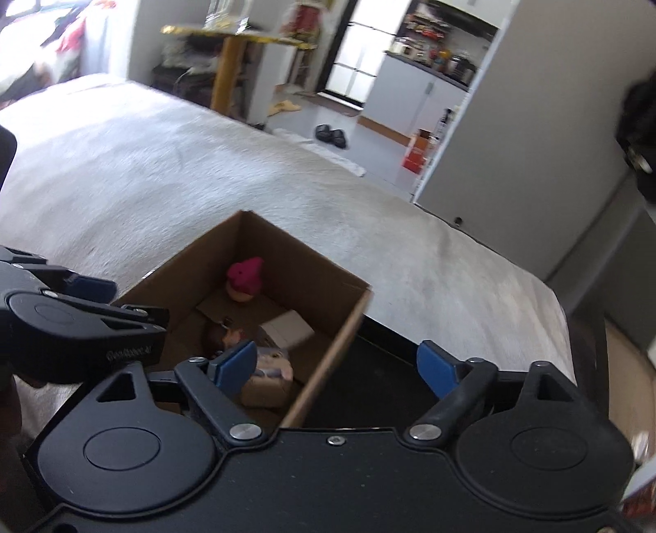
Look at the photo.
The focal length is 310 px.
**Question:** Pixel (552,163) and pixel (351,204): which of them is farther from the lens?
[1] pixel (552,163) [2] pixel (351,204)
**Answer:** 1

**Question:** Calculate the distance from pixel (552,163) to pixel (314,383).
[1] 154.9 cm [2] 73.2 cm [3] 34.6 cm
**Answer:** 1

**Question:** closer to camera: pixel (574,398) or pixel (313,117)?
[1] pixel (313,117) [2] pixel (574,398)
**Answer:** 2

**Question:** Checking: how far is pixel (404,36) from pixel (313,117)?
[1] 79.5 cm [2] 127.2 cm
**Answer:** 2

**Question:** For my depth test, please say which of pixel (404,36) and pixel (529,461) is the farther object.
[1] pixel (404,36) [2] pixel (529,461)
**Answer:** 1

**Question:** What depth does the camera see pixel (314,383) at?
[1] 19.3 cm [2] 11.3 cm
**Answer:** 1

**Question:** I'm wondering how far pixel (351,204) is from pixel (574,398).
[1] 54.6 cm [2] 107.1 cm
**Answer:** 1

